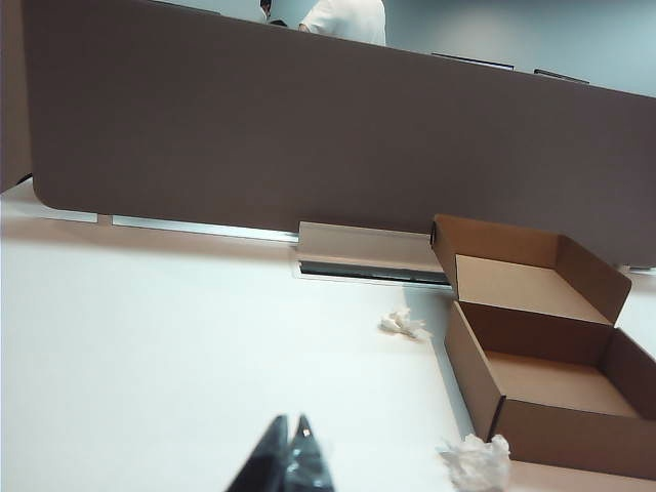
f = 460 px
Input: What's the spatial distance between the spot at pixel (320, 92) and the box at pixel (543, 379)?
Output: Best guess: 20.1 in.
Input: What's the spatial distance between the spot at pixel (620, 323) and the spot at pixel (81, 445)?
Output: Best guess: 29.2 in.
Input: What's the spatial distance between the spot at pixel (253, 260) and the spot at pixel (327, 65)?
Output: Best guess: 12.7 in.
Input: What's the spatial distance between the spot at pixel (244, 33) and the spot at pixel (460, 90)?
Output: Best guess: 13.6 in.
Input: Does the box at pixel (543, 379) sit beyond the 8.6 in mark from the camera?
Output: Yes.
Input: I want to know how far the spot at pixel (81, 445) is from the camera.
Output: Estimated at 14.0 in.
